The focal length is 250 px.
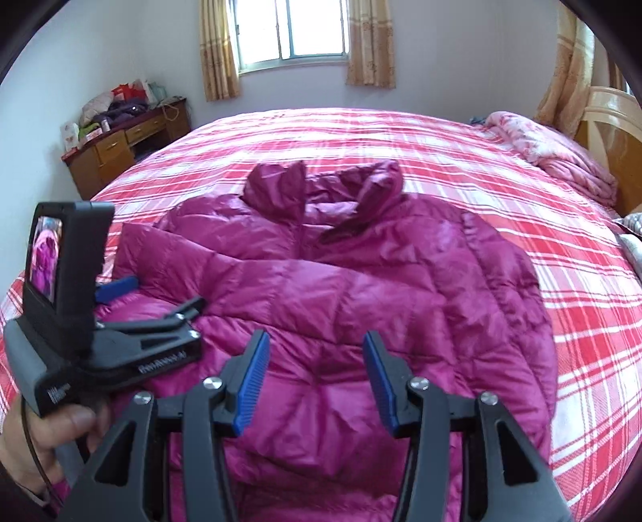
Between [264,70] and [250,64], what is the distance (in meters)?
0.207

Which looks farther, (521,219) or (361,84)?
(361,84)

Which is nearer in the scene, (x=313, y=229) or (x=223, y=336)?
(x=223, y=336)

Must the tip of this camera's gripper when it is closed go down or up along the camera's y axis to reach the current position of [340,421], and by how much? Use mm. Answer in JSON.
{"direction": "down", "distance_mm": 42}

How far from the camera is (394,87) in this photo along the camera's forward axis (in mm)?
1384

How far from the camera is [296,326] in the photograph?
0.497ft

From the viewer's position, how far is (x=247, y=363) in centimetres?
9.0

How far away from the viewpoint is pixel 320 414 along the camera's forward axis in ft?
0.383

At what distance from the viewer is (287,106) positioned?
1709 mm

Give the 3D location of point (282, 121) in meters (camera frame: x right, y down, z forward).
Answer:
(-0.110, -0.566, 0.792)

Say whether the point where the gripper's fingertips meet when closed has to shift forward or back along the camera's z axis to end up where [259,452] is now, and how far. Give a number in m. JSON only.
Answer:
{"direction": "back", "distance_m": 0.026}

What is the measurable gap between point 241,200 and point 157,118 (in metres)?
2.110

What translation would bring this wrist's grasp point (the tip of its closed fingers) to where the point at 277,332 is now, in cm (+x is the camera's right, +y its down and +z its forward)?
(-2.3, 0.1, 2.1)

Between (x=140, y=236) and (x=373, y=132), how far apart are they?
620 millimetres

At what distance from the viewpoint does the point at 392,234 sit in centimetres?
20.7

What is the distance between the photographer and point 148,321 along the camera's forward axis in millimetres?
132

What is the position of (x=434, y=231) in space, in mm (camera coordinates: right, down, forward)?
(114, -38, 209)

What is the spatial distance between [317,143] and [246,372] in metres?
0.549

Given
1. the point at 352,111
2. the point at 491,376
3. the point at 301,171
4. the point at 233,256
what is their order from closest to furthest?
the point at 491,376, the point at 233,256, the point at 301,171, the point at 352,111

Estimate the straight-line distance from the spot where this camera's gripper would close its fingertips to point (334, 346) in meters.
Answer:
0.018

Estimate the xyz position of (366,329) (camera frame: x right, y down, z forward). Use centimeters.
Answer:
(3.3, 3.4, 14.5)

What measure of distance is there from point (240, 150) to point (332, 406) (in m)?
0.581

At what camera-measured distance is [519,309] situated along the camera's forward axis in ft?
0.439

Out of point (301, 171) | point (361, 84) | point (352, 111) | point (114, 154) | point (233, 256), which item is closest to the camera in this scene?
point (233, 256)

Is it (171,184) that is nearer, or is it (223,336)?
(223,336)

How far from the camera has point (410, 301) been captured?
0.503ft

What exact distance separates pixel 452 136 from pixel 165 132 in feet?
7.173
